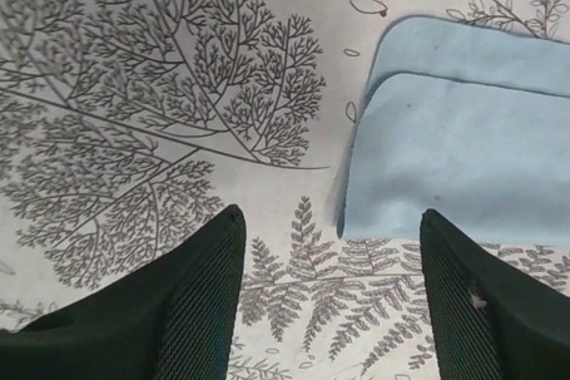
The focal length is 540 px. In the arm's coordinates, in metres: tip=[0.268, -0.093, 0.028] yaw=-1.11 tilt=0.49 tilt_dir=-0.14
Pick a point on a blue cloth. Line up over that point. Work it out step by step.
Blue cloth: at (540, 149)
Going straight down, the gripper lands at: (314, 178)
Gap right in the image ≈ 0.080 m
Gap up in the image ≈ -0.001 m
Image right, in the arm's axes = (cos(yaw), sin(yaw)) = (cos(-1.11), sin(-1.11)) = (0.445, -0.896)
Image up, in the arm's axes = (-sin(yaw), cos(yaw)) = (0.896, 0.445)
Move = gap right × image right + gap up × image up = 0.080 × (0.445, -0.896) + (-0.001) × (0.896, 0.445) = (0.035, -0.072) m
Goal = tip + move = (0.268, -0.093) + (0.035, -0.072) = (0.303, -0.165) m
Length of the move = √(0.035² + (-0.072)²) = 0.080 m
Lined up already (within 0.02 m)? 0.080 ≥ 0.02, so no
